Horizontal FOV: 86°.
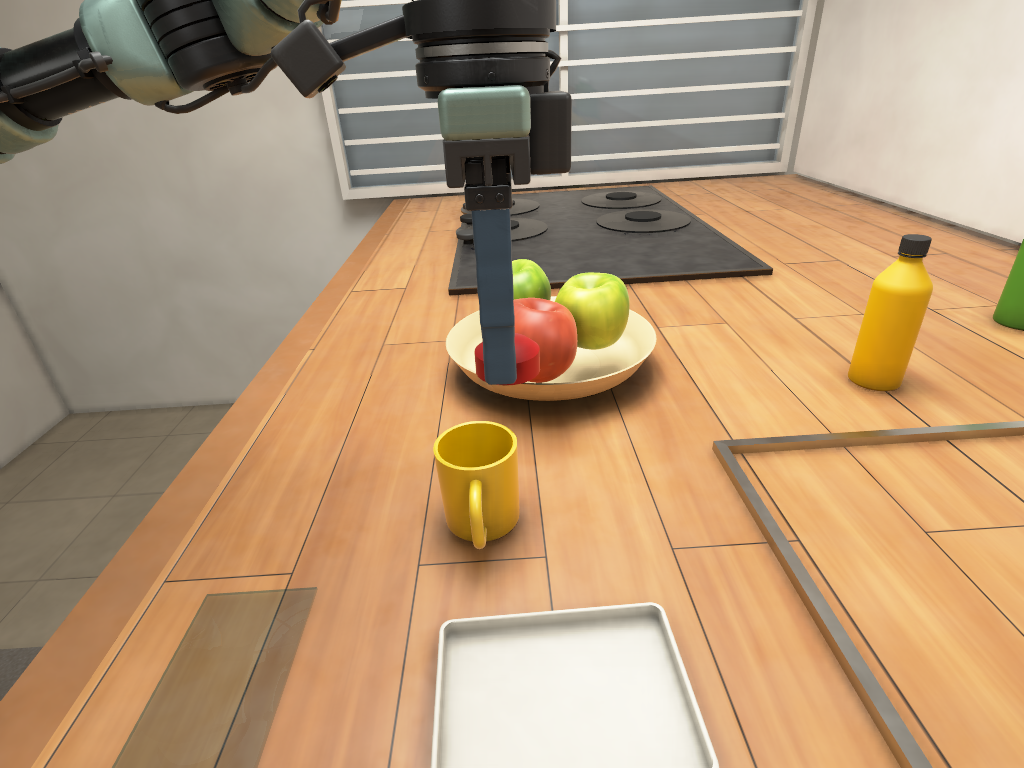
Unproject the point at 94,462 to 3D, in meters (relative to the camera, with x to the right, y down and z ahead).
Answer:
(-1.721, 0.324, 2.271)

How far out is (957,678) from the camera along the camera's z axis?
39.9 centimetres

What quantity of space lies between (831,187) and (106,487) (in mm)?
2876

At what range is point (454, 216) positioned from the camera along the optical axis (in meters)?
1.821

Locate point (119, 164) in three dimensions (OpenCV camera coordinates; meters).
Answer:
(-1.504, -0.841, 2.111)

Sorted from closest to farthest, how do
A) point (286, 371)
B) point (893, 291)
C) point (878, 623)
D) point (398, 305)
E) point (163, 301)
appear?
point (878, 623), point (893, 291), point (286, 371), point (398, 305), point (163, 301)

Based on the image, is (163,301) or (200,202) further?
(163,301)

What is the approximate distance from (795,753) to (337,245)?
89.93 inches

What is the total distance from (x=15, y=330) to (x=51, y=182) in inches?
27.54

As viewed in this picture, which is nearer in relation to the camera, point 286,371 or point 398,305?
point 286,371

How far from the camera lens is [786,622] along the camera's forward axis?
446 mm

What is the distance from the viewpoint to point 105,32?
0.398m

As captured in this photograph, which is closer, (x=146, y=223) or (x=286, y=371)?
(x=286, y=371)

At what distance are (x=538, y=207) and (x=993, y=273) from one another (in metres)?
1.167

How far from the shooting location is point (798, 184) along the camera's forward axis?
1967mm

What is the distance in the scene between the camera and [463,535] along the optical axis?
0.538 meters

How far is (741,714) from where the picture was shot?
0.385 metres

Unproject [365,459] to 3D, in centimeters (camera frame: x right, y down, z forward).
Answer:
(-17.8, 9.2, 67.1)

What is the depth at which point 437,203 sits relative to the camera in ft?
6.650

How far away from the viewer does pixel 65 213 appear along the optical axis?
86.29 inches

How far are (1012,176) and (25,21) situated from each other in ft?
9.662

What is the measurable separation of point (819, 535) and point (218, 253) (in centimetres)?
242.4

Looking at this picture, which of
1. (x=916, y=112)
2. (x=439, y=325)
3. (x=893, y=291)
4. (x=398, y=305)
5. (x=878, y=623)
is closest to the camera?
(x=878, y=623)
